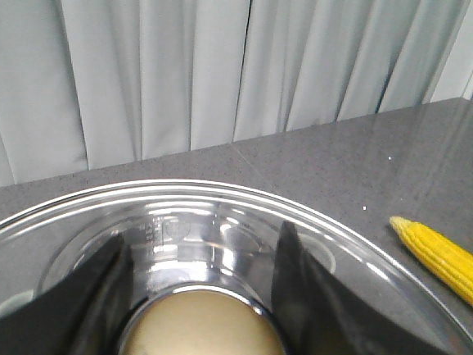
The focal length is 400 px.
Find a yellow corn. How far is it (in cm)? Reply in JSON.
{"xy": [443, 257], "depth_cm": 51.7}
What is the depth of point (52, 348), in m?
0.066
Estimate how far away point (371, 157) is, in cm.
78.2
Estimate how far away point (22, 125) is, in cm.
59.7
